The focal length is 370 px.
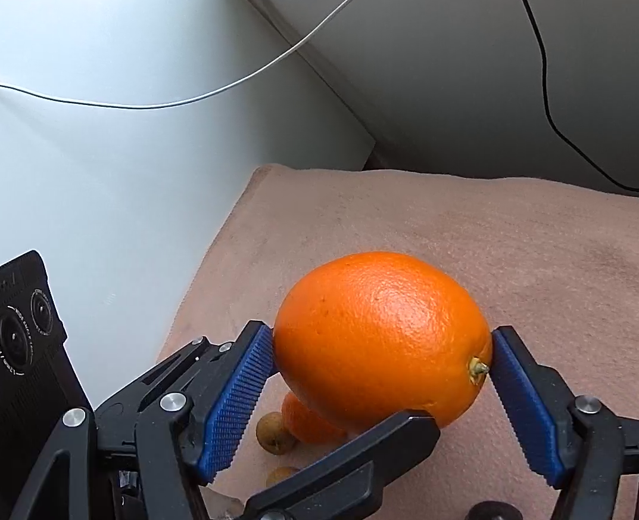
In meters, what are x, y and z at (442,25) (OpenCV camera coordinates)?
(0.095, -0.194, 0.245)

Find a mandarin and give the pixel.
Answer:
(308,417)

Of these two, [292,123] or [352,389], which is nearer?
[352,389]

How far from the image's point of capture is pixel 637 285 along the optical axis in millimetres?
117

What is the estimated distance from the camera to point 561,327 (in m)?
0.137

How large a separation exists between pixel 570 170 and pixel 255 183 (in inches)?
13.18

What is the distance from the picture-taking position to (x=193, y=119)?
32.7 cm

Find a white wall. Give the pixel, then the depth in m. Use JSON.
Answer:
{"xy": [76, 126], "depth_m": 0.252}

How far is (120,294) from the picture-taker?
311 millimetres

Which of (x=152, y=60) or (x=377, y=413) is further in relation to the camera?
(x=152, y=60)

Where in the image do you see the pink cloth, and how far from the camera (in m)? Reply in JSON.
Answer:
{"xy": [613, 245], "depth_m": 0.132}

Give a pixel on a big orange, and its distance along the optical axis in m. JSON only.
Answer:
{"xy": [380, 334], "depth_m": 0.093}

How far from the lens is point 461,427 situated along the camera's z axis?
5.90 inches

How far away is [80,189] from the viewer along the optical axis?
0.269 metres

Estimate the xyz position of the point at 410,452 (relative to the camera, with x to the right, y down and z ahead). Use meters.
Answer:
(0.023, 0.052, 0.087)

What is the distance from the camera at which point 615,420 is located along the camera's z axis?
0.181 feet

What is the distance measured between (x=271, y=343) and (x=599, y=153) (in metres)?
0.342

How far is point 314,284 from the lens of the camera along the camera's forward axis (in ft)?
0.368

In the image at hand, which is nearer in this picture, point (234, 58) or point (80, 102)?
point (80, 102)
